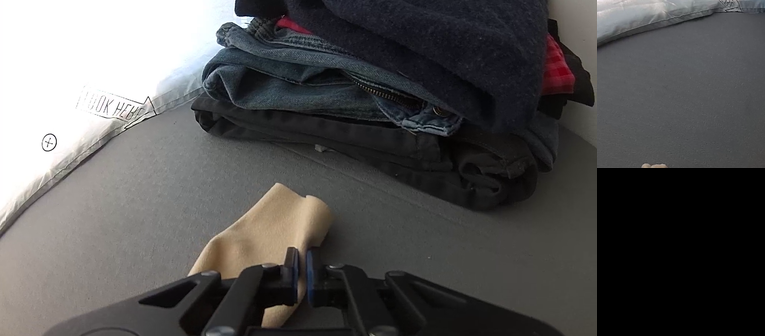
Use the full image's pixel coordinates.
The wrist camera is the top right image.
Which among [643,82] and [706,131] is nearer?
[706,131]

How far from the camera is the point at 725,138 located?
0.198 m

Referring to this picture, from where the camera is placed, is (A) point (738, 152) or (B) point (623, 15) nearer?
(A) point (738, 152)

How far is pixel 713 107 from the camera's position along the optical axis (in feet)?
0.734

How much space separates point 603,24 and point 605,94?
11.5 centimetres

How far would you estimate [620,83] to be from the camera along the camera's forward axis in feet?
0.757

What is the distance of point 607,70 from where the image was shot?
24.4cm

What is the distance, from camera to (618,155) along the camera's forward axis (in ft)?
0.551

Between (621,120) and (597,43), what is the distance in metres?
0.134

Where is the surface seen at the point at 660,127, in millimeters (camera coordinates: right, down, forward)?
(-20, 41, 196)

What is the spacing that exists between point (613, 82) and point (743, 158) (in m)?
0.162

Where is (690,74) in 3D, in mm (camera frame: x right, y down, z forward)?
(12, -12, 256)

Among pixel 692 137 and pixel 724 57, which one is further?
pixel 724 57

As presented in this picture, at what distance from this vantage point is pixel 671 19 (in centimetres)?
33.6

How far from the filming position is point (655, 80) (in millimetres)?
240

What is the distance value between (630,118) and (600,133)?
3.3 centimetres

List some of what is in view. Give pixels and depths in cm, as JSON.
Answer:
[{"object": "grey bed", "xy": [682, 78], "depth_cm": 24.9}]

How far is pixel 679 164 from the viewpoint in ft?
0.560
